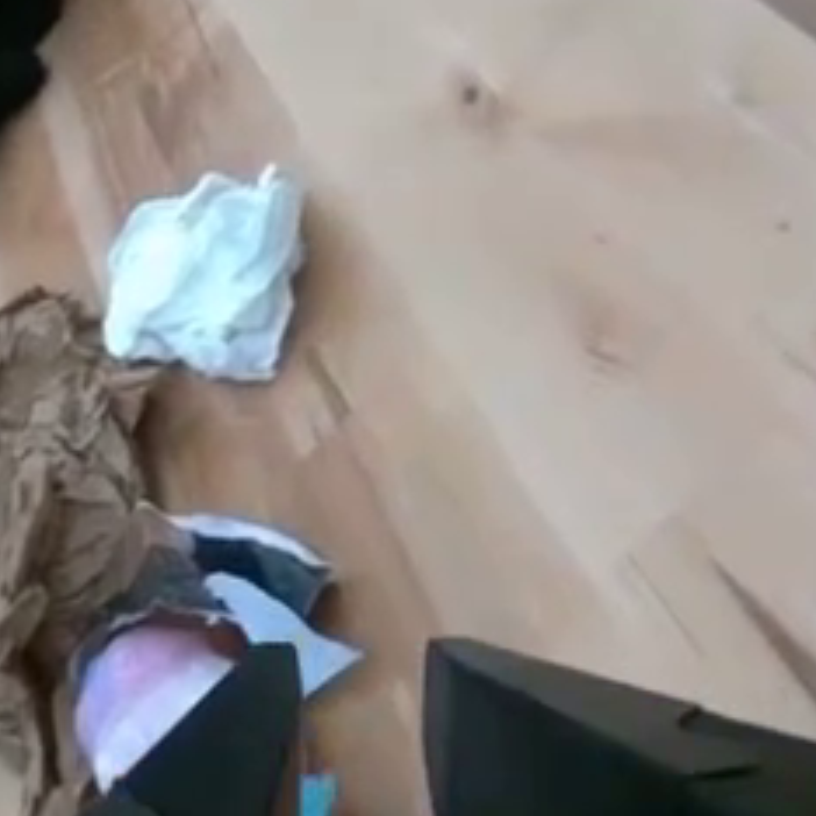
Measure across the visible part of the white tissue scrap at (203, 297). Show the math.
True span ≈ 5.4 cm
Endpoints: (199, 369), (210, 174)
Apparent span = √((210 − 199)² + (369 − 174)²) = 195 px
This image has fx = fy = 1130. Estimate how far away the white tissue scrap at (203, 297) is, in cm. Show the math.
Distance = focal length × true span / apparent span = 1130 × 5.4 / 195 = 31.3 cm
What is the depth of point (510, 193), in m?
0.25
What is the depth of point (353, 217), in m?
0.29
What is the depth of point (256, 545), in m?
0.26
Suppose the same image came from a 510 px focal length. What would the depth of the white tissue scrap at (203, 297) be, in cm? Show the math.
Distance = focal length × true span / apparent span = 510 × 5.4 / 195 = 14.1 cm
